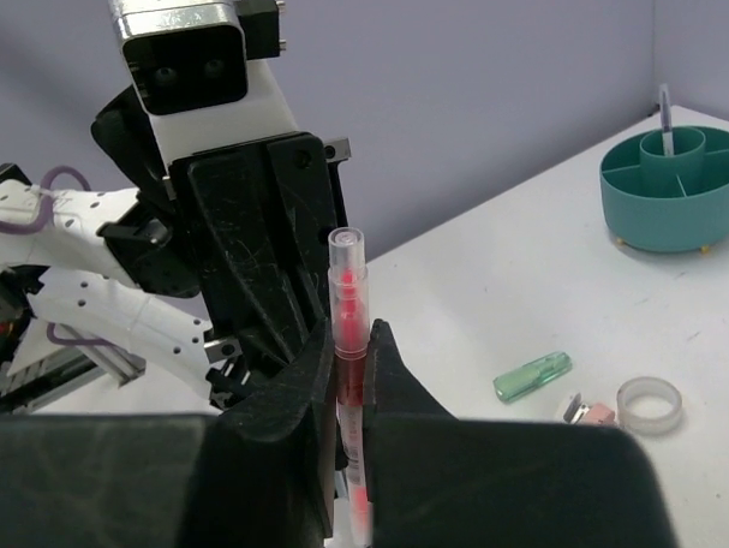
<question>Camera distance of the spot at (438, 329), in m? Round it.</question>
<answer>0.60 m</answer>
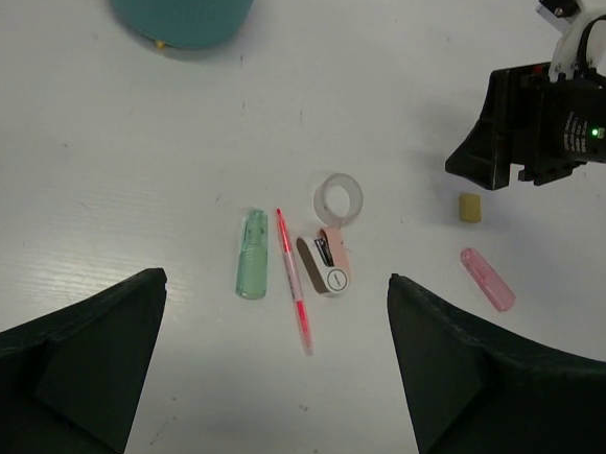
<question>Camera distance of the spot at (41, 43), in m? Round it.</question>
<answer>0.37 m</answer>
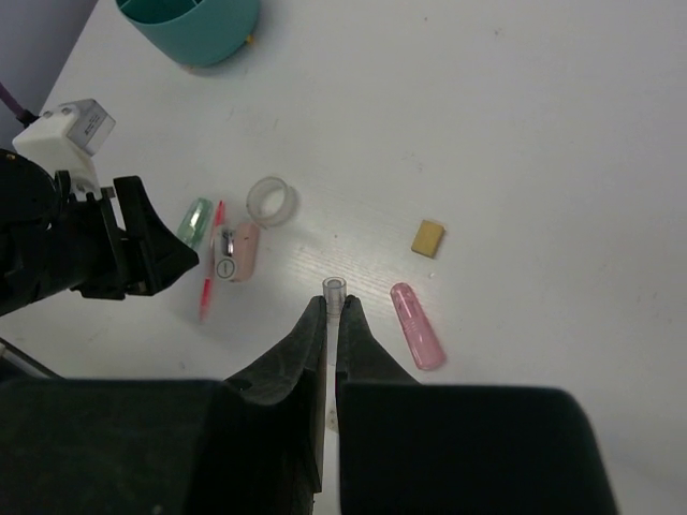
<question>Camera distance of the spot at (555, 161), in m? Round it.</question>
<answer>0.41 m</answer>
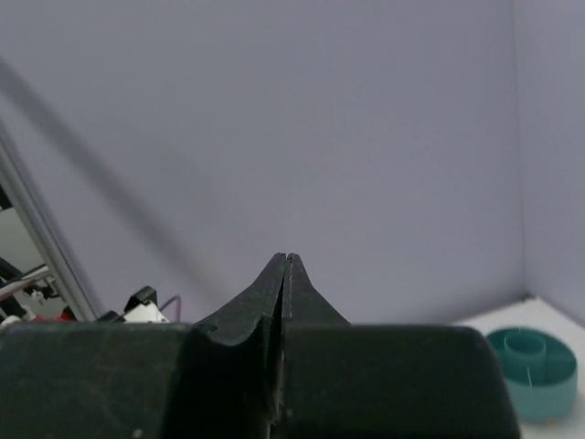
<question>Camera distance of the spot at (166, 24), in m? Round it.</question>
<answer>0.62 m</answer>
